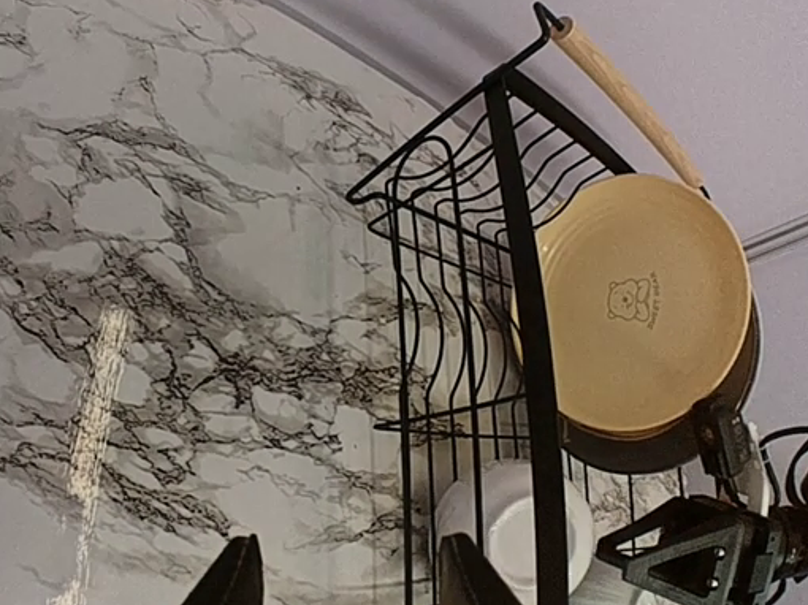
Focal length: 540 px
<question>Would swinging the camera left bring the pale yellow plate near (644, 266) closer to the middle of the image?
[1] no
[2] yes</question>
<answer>[1]</answer>
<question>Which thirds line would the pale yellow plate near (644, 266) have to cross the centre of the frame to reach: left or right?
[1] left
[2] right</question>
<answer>[1]</answer>
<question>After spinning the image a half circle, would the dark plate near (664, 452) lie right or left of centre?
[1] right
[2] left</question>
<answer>[2]</answer>
